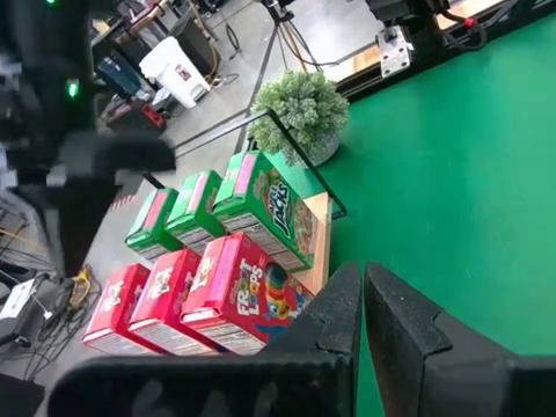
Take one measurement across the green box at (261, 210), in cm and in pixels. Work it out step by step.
Real size ≈ 13.2 cm
Edges: (227, 171), (309, 267)
Apparent size = sqrt((309 - 227)^2 + (267 - 171)^2) = 126 px
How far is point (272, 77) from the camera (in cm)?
322.0
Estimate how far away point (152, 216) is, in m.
0.405
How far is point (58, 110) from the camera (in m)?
0.251
